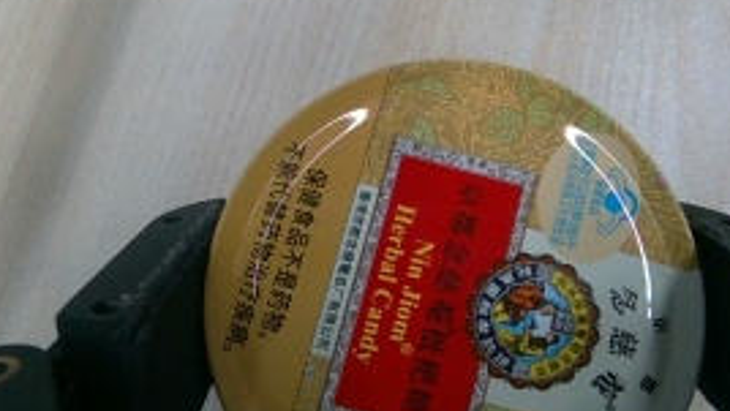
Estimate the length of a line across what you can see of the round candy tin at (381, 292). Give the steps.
Real span ≈ 6.3 cm
Endpoints: (208, 292), (701, 292)
Span in the image = 701 - 208 = 493 px
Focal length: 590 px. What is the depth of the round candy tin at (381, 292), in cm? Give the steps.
Distance = focal length · real span / span in the image = 590 · 6.3 / 493 = 7.5 cm
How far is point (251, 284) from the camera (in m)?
0.074
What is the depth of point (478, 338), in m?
0.072
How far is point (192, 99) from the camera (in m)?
0.112
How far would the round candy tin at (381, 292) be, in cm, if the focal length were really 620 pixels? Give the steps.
Distance = focal length · real span / span in the image = 620 · 6.3 / 493 = 7.9 cm
